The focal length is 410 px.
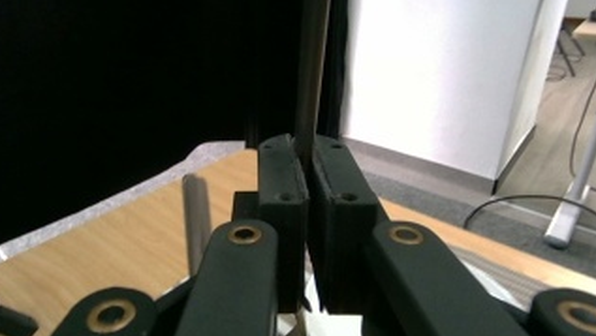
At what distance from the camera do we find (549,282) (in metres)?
0.458

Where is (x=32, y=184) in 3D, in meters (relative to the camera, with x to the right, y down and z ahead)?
(-0.781, 0.051, 1.139)

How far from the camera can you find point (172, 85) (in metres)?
1.424

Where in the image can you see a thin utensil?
[314, 34]

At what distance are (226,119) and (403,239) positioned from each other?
166.0 centimetres

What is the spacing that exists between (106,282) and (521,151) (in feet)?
7.224

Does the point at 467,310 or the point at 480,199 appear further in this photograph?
the point at 480,199

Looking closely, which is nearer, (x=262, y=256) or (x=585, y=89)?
(x=262, y=256)

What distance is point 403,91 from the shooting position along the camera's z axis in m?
1.895

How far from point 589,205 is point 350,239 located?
2032mm

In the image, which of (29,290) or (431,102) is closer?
(29,290)

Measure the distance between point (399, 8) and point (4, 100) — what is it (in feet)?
4.994

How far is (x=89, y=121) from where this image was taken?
1.215 metres

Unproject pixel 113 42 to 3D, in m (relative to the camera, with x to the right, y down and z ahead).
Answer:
(-0.573, -0.391, 1.204)

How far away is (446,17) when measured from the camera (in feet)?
5.479

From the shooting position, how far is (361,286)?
82mm

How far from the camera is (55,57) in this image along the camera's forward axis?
1084mm

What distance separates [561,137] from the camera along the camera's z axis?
2345mm
